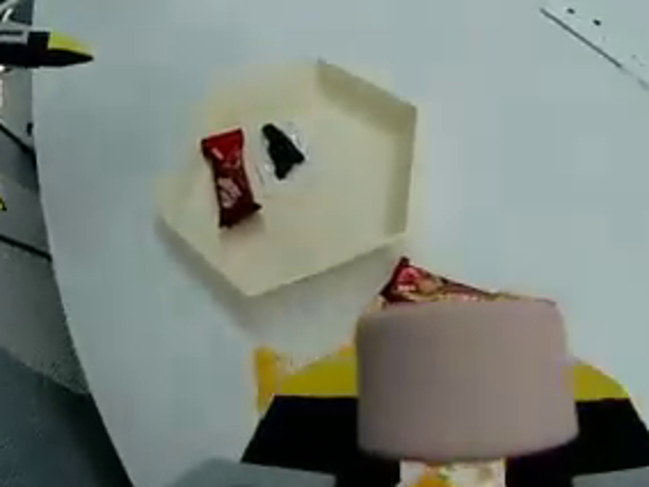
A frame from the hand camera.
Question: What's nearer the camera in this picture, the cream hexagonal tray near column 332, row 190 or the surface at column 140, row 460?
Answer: Pretty sure it's the surface at column 140, row 460.

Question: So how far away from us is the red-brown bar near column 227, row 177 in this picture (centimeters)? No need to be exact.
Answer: The camera is 38 cm from the red-brown bar near column 227, row 177.

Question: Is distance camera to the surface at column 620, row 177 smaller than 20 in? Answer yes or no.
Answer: Yes

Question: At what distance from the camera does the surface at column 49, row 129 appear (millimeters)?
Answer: 480 mm.

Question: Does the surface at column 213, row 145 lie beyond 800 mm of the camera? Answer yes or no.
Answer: No

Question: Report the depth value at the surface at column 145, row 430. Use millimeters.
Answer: Estimated at 317 mm.

